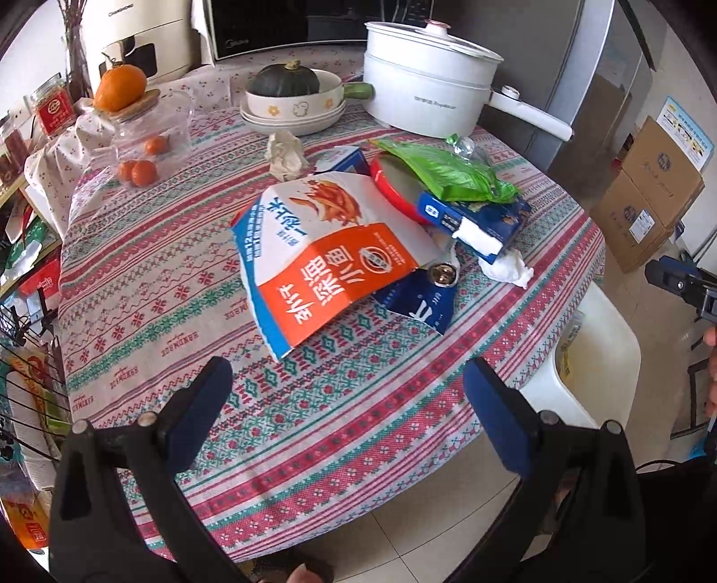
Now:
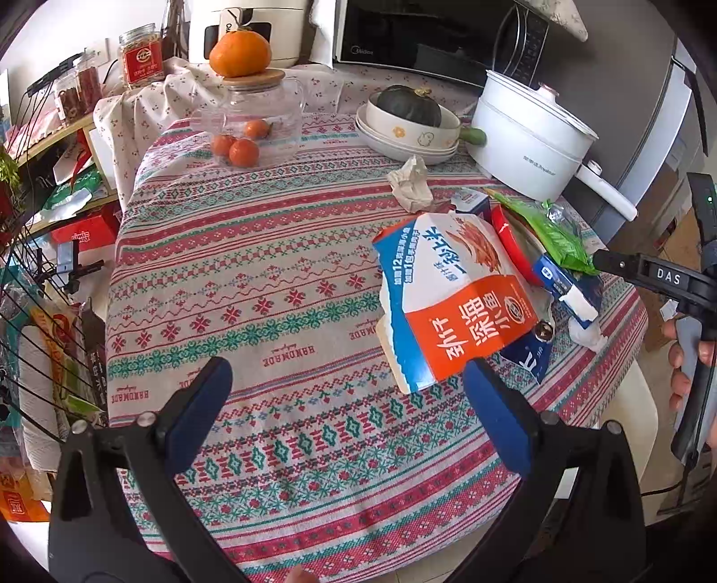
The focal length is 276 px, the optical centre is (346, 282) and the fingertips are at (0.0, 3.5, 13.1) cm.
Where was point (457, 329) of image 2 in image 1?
[302, 292]
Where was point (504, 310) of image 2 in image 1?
[357, 263]
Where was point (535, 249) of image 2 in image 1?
[418, 189]
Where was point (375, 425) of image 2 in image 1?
[251, 396]
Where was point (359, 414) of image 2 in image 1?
[237, 386]
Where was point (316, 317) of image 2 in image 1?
[198, 305]
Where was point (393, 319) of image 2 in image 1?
[252, 294]
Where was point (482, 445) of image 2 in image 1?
[371, 408]
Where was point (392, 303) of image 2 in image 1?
[249, 279]
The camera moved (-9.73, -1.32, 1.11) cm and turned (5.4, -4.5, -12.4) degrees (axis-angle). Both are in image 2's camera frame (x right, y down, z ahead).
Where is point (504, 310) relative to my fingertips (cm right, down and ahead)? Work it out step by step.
In image 1: (357, 263)
Lens distortion: too large to triangulate
Depth by eye: about 18.7 cm
Right of the camera: about 12.1 cm
Down from the camera: about 2.2 cm
Offset = (right, down, depth) - fingertips = (12.1, 2.2, 18.7) - (0.0, 3.5, 13.1) = (12.1, -1.3, 5.6) cm
Between the fingers? no
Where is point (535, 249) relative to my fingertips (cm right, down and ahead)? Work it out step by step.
In image 1: (418, 189)
Lens distortion: too large to triangulate
Depth by eye: about 25.3 cm
Right of the camera: about 20.9 cm
Down from the camera: about -3.6 cm
Offset = (right, down, depth) - fingertips = (20.9, -3.6, 25.3) - (0.0, 3.5, 13.1) = (20.9, -7.1, 12.2) cm
Between the fingers? no
